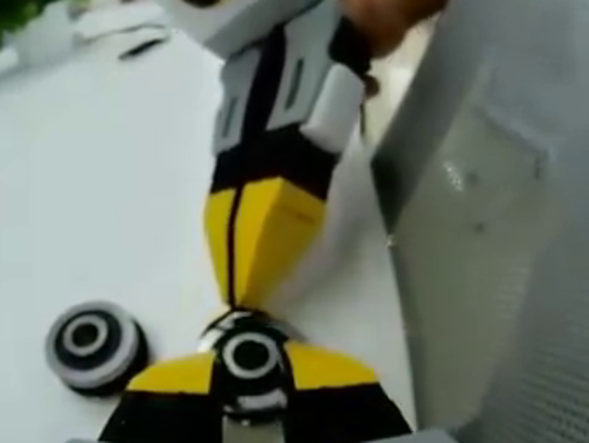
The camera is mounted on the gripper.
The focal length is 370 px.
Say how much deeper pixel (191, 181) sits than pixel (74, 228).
4.0 cm
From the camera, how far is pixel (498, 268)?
16.1 cm
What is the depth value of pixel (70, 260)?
18.6 cm
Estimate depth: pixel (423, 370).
16.0 cm
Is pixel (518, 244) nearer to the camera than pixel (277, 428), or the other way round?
Pixel (277, 428)
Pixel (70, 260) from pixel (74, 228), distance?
3.1 cm
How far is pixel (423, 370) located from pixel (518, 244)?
7.3 cm
